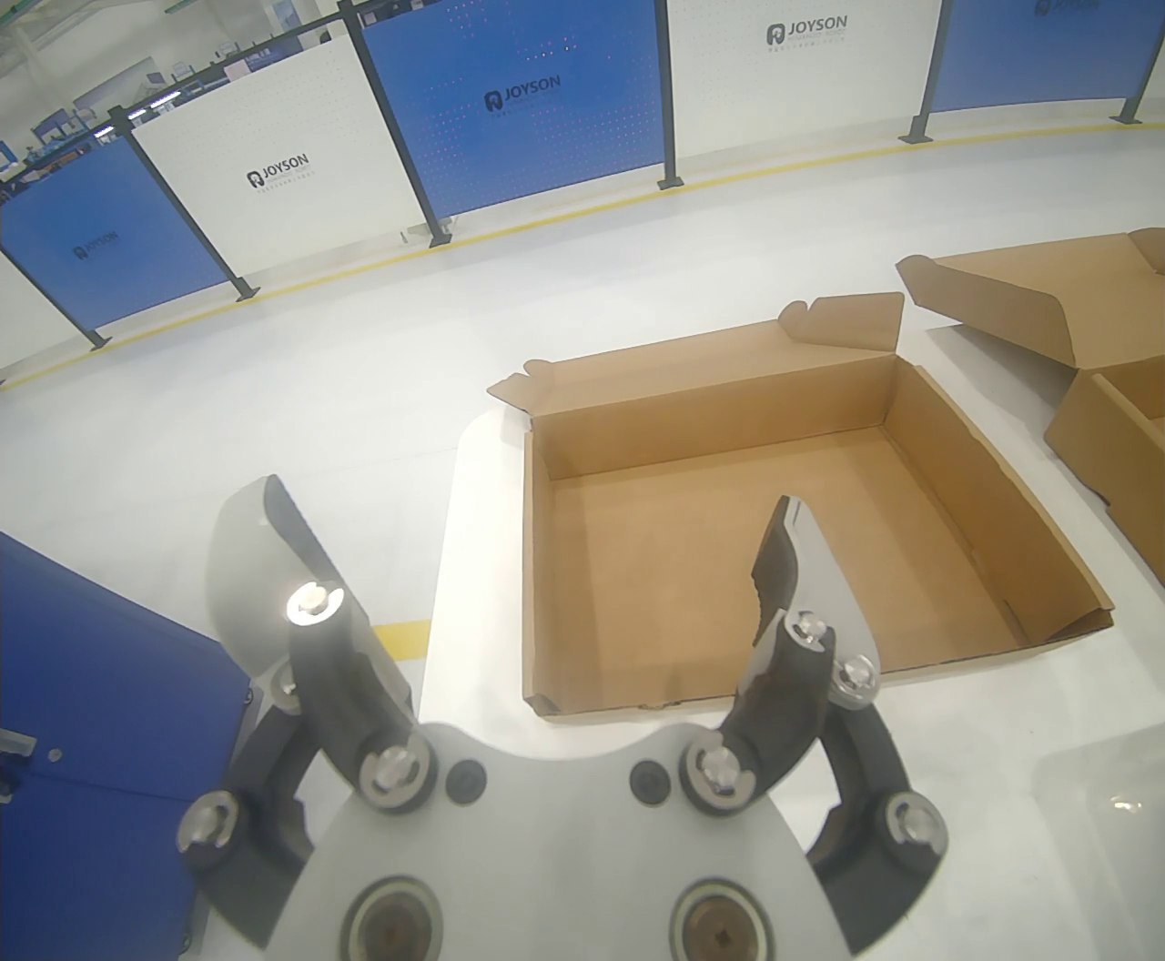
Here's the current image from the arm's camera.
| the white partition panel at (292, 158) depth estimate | 2396mm |
